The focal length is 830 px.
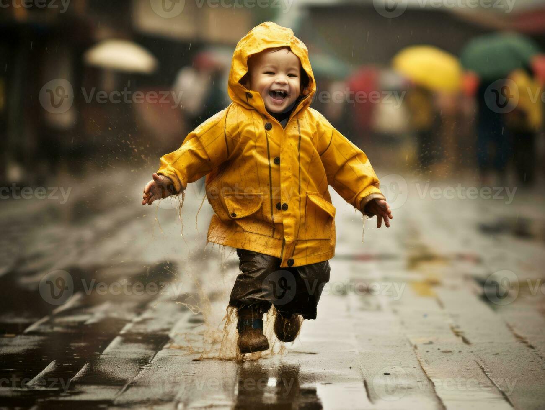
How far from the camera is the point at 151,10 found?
23062mm

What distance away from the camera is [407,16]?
3203 cm

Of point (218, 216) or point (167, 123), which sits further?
point (167, 123)

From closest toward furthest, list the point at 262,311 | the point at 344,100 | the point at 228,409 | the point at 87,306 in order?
1. the point at 228,409
2. the point at 262,311
3. the point at 87,306
4. the point at 344,100

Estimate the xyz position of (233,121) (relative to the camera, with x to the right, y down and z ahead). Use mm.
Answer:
(-199, -430, 4297)

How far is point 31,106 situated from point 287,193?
15396 millimetres

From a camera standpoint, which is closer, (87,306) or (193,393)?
(193,393)

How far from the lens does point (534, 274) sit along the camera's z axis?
7543 millimetres

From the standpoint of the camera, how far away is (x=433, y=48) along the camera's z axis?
24.9m

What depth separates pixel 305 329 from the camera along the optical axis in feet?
17.2

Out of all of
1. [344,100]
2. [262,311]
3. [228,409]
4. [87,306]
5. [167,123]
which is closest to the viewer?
[228,409]

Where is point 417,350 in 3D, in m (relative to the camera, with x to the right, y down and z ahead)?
(0.81, 0.82, 4.67)

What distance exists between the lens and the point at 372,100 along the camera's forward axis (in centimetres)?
2577

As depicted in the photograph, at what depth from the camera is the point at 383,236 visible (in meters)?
10.2

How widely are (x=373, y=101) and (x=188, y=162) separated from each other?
72.3 feet

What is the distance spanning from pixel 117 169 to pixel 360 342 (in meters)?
18.2

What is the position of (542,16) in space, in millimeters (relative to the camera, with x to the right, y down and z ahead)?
(10357, -7261, 31906)

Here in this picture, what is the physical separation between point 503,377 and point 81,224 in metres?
7.21

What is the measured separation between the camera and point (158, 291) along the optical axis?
6.54 m

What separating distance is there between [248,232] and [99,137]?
1741 cm

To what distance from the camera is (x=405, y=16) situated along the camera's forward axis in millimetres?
32062

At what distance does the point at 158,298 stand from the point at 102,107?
16.1 metres

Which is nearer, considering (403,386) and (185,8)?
(403,386)
